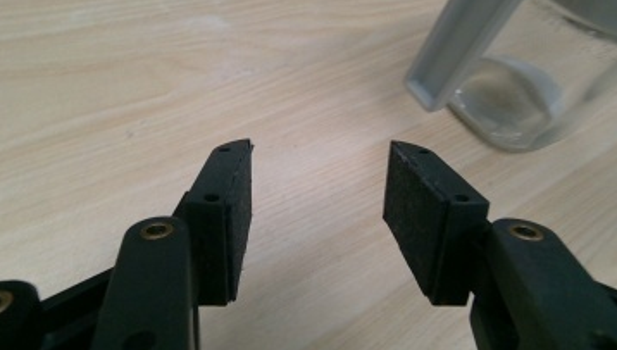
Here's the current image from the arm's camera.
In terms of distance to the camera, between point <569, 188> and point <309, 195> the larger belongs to point <569, 188>.
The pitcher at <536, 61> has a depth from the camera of 16.1 cm.
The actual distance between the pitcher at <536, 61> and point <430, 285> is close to 12.6 cm.
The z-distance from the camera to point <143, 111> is 16.2 cm.
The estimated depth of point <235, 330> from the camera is 12.0 cm.
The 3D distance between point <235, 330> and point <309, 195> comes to 5.9 cm.
